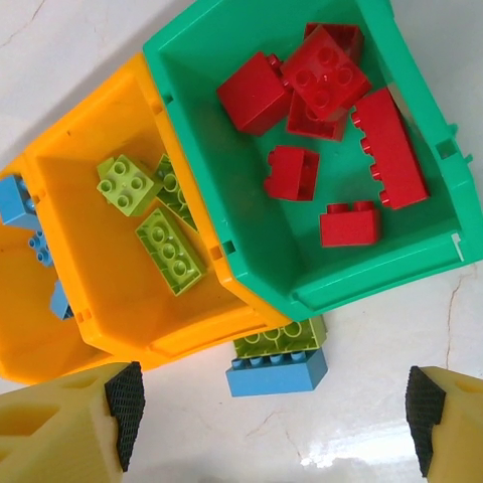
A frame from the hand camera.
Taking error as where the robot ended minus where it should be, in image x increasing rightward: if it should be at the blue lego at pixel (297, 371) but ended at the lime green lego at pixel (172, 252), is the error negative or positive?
negative
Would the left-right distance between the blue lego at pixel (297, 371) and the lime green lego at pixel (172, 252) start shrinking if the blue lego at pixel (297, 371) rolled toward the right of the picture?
no
